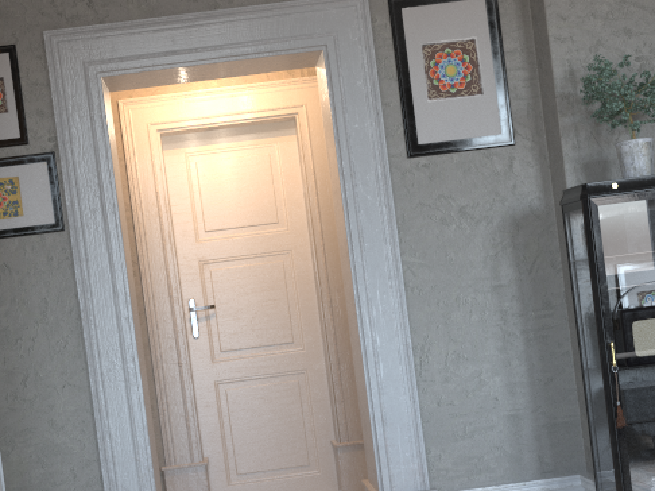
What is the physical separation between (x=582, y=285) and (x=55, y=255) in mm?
2127

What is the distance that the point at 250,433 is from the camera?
22.7 ft

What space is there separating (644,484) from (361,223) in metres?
1.53

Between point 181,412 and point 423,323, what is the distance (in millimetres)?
2166

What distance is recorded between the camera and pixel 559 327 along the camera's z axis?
5.10 metres

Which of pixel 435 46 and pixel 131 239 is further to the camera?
pixel 131 239

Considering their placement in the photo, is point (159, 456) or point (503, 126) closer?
point (503, 126)

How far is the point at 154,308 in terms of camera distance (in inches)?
265

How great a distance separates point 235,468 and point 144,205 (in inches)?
63.6

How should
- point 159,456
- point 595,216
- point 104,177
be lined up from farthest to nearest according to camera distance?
point 159,456 > point 104,177 > point 595,216

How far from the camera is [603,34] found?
195 inches

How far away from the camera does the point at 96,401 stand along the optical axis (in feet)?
16.0

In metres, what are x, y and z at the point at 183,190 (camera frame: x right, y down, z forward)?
(-0.84, -0.32, 6.94)

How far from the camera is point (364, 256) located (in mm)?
5013

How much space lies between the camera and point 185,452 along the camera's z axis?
6702 mm

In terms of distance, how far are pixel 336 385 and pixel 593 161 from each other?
2.42m

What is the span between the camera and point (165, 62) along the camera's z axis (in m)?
4.98

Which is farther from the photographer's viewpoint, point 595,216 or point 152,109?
point 152,109

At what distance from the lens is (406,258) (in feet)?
16.6

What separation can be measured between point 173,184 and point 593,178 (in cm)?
281

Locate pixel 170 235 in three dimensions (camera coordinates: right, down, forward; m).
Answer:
(-0.89, -0.06, 6.78)

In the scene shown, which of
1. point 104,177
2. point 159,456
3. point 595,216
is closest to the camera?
point 595,216

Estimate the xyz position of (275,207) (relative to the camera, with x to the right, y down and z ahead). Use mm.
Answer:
(-305, -222, 6994)
